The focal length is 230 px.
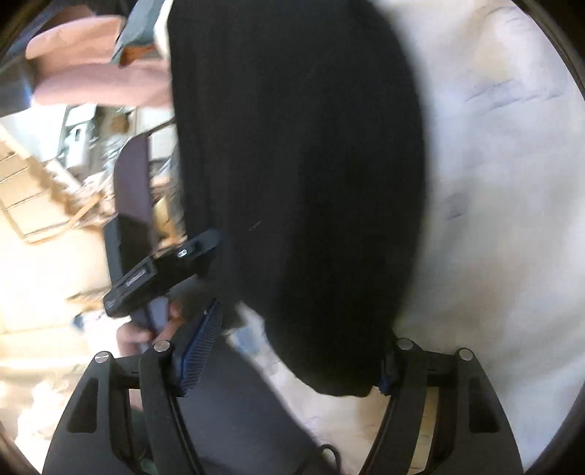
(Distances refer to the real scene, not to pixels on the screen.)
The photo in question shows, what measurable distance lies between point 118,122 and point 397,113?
3.318 meters

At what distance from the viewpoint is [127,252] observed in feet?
0.750

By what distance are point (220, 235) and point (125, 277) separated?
0.123 metres

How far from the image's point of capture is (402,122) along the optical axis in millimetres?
70

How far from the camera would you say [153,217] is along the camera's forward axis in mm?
674

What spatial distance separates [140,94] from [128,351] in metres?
0.783

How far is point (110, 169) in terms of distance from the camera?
204.1 centimetres

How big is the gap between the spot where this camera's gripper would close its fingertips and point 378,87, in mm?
123

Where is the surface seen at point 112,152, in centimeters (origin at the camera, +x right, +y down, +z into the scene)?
(-212.4, -112.7, 203.6)

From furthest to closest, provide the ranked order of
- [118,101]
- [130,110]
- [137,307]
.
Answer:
[130,110] > [118,101] > [137,307]

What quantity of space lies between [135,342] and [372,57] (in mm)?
354

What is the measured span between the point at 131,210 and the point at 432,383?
0.858 metres

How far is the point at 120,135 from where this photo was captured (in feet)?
6.792

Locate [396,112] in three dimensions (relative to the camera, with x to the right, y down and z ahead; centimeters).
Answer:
(4.5, -5.2, 7.1)

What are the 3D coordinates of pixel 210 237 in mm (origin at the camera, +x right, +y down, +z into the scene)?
(-76, -6, 223)

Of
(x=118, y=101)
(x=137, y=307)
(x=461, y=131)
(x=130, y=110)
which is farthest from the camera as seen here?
(x=130, y=110)

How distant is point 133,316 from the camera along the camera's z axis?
238 mm

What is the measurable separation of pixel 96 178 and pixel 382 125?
230.3cm

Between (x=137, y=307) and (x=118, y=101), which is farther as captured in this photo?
(x=118, y=101)

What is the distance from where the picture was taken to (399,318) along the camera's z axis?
0.321 feet

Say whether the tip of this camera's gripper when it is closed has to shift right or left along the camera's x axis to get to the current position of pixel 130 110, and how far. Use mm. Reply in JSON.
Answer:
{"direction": "left", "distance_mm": 1875}

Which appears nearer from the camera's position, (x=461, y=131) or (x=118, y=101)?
(x=461, y=131)

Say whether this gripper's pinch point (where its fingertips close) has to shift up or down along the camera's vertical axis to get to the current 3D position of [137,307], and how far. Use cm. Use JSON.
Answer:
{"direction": "down", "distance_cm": 4.0}

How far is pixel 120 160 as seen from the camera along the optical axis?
619mm

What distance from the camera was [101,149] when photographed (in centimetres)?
197.6

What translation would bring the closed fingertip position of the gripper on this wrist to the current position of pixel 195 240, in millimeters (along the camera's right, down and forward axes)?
(-93, -39, 95)

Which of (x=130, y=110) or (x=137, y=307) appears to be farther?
(x=130, y=110)
